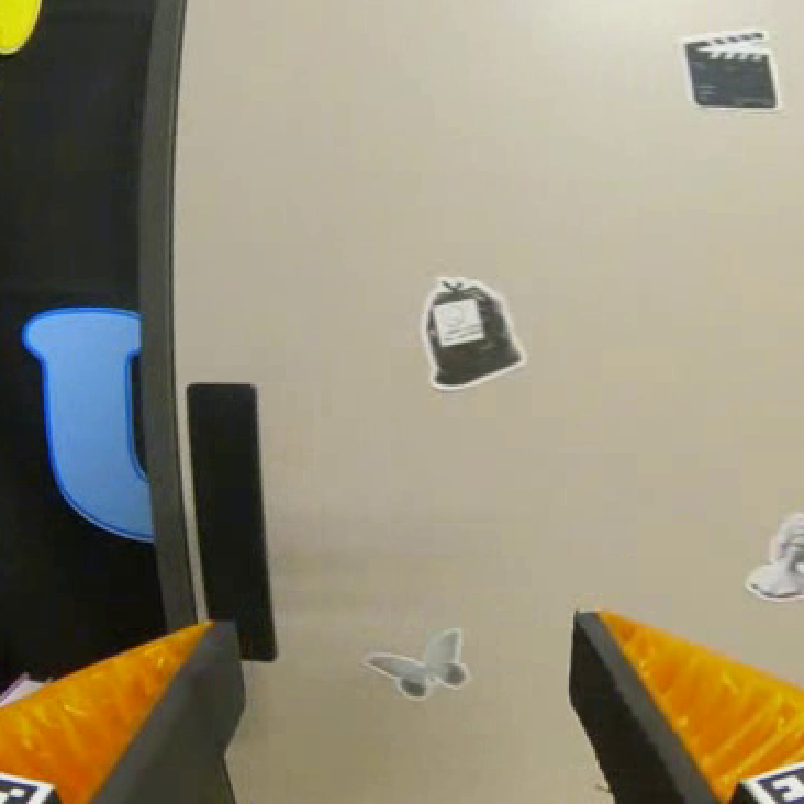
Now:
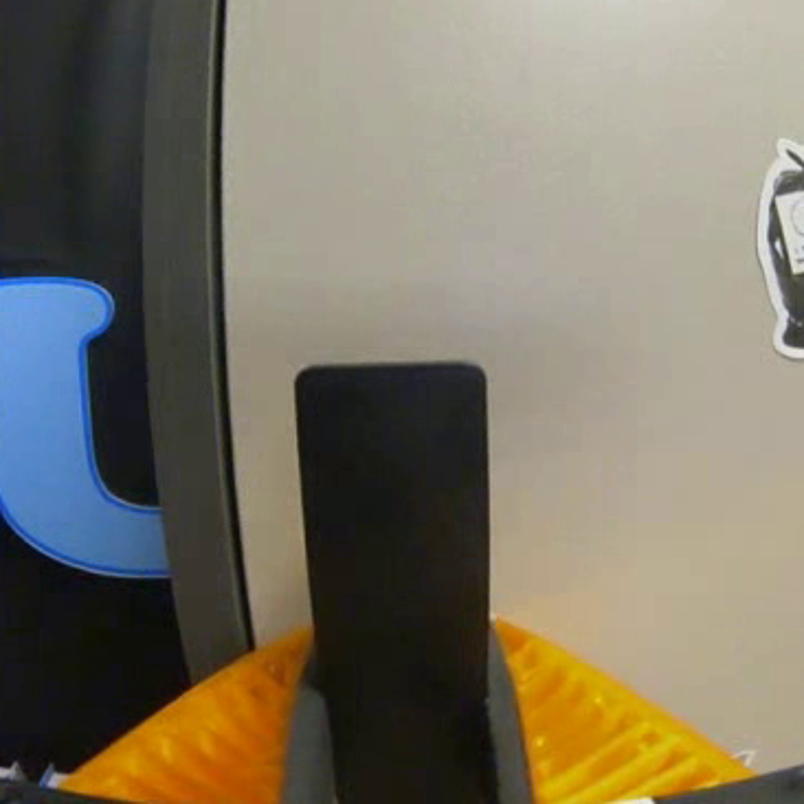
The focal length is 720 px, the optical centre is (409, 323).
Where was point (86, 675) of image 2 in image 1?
[115, 625]
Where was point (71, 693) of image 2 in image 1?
[96, 634]
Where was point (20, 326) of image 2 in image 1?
[80, 345]
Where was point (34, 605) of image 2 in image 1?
[77, 565]
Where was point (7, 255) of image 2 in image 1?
[72, 289]
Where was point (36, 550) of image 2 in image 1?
[88, 521]
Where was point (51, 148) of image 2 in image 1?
[104, 206]
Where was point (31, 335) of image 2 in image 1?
[88, 352]
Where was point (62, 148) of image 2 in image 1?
[113, 206]
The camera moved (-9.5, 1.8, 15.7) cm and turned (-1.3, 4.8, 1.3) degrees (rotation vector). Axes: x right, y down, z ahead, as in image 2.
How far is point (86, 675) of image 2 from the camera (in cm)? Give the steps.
Same point in image 1: (115, 625)
Lens distortion: too large to triangulate
Depth ~ 58.4 cm
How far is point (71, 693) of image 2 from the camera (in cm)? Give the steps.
Same point in image 1: (96, 634)
Lens distortion: too large to triangulate
Depth ~ 58.0 cm
